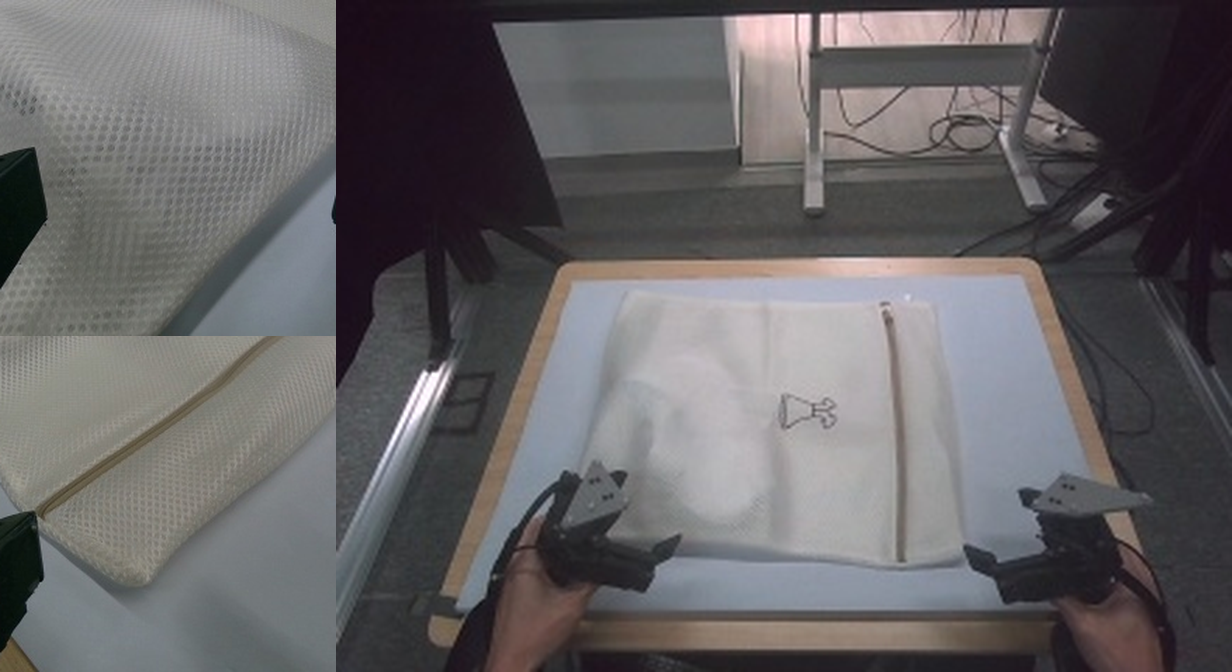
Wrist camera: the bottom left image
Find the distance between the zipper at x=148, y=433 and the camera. 192 mm.
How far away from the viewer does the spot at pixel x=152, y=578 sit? 148 mm.
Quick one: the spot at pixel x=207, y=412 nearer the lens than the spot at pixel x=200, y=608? No.
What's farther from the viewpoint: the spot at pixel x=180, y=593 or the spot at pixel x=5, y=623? The spot at pixel x=180, y=593.
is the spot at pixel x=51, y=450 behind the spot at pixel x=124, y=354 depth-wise No.
